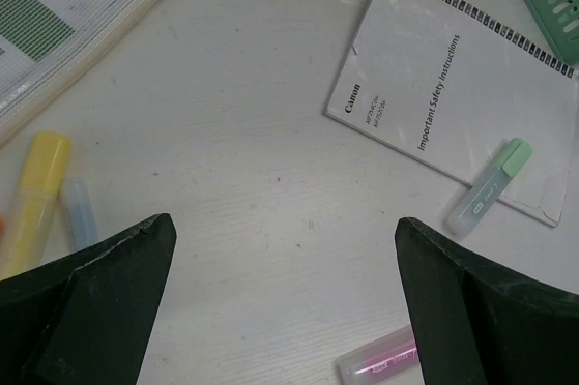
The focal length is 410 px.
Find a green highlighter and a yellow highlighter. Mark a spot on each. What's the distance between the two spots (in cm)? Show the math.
Green highlighter: pixel (490, 187), depth ≈ 36.7 cm
Yellow highlighter: pixel (33, 198), depth ≈ 26.6 cm
Gap in the image plane ≈ 34.9 cm
Depth gap = 36.7 − 26.6 = 10.1 cm
Distance = √(gap in the image plane² + depth gap²) = √(34.9² + 10.1²) = 36.3 cm
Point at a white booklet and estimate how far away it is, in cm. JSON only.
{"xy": [461, 82], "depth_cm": 40.1}
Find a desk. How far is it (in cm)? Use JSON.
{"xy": [265, 166], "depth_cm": 33.0}
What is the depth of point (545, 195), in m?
0.40
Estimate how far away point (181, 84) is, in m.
0.33
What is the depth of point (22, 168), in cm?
27.9
